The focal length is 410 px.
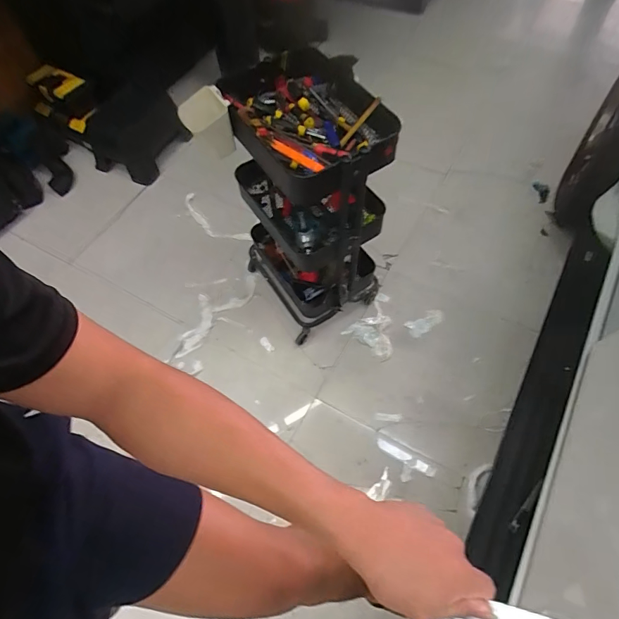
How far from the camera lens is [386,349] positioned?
4.832 feet

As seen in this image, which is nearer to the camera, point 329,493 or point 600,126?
point 329,493

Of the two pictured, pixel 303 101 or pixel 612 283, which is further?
pixel 303 101

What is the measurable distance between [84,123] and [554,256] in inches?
89.87

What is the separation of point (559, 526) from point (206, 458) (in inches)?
31.73

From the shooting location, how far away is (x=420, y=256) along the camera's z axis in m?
1.610

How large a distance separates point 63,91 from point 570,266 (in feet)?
7.812

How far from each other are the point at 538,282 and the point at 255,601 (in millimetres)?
1448

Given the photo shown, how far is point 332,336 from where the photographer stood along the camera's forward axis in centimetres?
152.6

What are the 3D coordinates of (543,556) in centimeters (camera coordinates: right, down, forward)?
(45.8, 48.4, 80.1)

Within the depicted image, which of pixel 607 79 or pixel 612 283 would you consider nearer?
pixel 612 283

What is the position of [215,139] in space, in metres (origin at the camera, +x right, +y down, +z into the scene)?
(-0.236, -0.428, 1.026)

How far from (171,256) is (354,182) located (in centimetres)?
119.4

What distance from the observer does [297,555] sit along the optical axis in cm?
50.6

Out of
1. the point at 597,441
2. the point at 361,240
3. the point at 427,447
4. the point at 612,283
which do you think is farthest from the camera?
the point at 427,447

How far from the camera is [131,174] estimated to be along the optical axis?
6.664 feet

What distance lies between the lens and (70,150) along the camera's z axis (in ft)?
7.012

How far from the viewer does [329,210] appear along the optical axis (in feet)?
4.072

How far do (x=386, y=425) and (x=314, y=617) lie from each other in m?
0.573

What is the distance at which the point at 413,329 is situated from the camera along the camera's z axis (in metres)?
1.519

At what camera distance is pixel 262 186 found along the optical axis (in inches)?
52.03

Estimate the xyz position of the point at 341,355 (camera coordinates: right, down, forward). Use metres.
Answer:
(0.117, 0.168, 1.504)

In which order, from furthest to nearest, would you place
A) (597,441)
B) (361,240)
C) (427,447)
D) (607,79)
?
1. (607,79)
2. (427,447)
3. (361,240)
4. (597,441)
